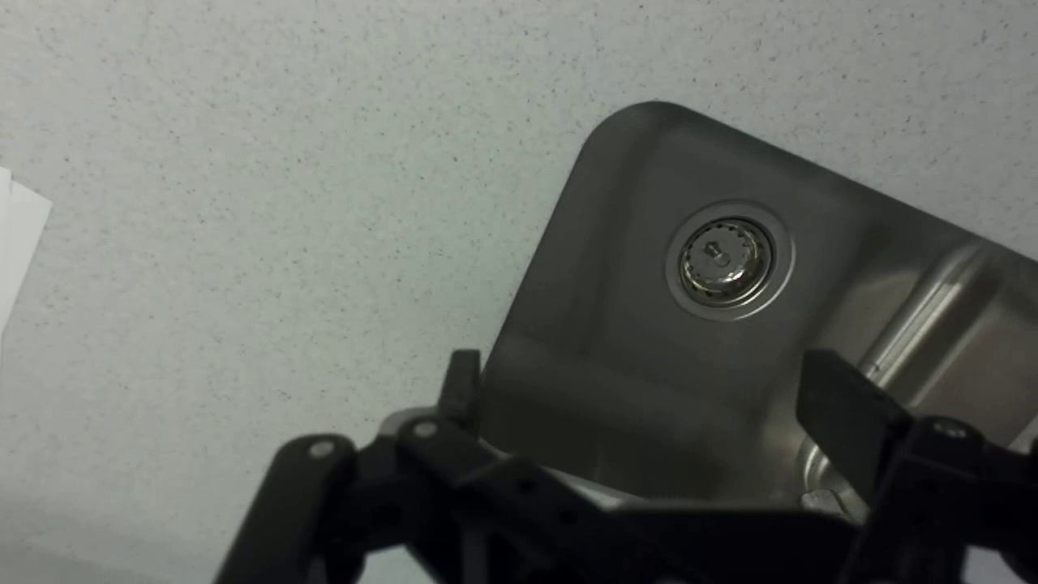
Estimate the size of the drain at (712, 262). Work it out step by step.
Real size ≈ 8.5 cm
Endpoints: (679, 262), (770, 262)
Apparent size = 770 − 679 = 91 px
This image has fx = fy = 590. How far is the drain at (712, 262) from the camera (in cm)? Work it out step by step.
Distance from the camera = focal length × real size ÷ apparent size = 590 × 8.5 ÷ 91 = 55.1 cm
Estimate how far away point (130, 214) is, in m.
0.36
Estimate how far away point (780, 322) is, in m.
0.57
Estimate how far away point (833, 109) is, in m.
0.34
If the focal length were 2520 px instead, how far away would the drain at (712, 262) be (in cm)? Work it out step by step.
Distance from the camera = focal length × real size ÷ apparent size = 2520 × 8.5 ÷ 91 = 235.4 cm
